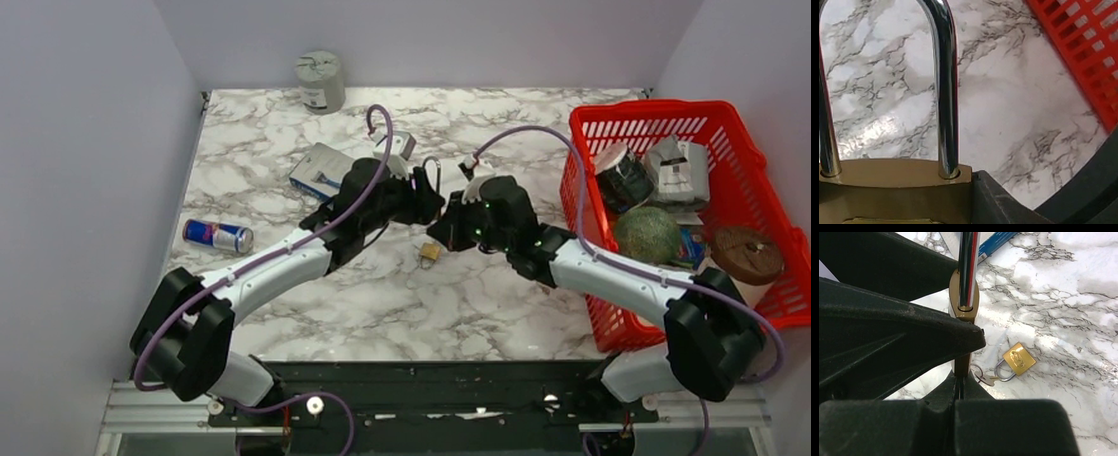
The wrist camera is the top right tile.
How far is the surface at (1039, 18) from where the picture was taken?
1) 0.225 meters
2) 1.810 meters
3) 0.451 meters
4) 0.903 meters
3
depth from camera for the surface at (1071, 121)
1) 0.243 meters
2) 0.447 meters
2
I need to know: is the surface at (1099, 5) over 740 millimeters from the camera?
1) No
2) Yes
1
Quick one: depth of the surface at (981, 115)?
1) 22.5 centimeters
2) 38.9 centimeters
2
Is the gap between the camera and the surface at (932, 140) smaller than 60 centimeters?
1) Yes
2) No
1
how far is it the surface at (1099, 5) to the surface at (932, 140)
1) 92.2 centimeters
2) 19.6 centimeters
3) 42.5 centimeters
2
